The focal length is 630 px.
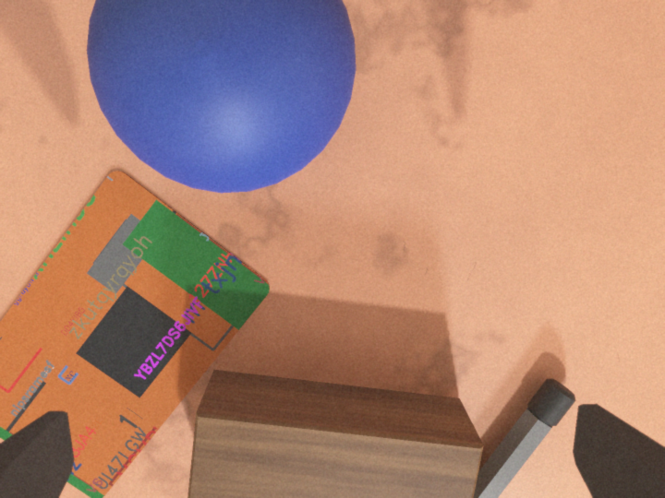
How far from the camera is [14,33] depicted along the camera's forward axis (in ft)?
0.532

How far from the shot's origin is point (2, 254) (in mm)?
174

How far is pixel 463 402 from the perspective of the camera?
186 mm

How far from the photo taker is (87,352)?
179 mm

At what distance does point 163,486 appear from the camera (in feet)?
0.620

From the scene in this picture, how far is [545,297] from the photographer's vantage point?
180 millimetres

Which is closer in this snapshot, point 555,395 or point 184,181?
point 184,181

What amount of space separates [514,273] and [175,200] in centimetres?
9.7

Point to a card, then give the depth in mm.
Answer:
(120, 327), 178 mm

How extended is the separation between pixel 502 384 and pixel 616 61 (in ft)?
0.312

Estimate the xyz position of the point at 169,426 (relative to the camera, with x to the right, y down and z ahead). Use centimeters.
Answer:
(-4.8, 5.2, 18.5)

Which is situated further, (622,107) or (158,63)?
(622,107)

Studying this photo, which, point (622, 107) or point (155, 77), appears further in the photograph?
point (622, 107)

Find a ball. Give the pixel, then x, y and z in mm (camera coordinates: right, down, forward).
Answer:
(223, 85), at (-20, -29, 112)

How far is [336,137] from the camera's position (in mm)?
169

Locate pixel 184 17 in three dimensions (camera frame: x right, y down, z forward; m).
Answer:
(-0.026, -0.040, 0.109)

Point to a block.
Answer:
(329, 442)

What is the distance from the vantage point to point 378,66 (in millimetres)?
166

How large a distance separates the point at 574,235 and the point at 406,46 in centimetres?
7.0

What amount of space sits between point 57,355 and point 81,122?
0.066 m
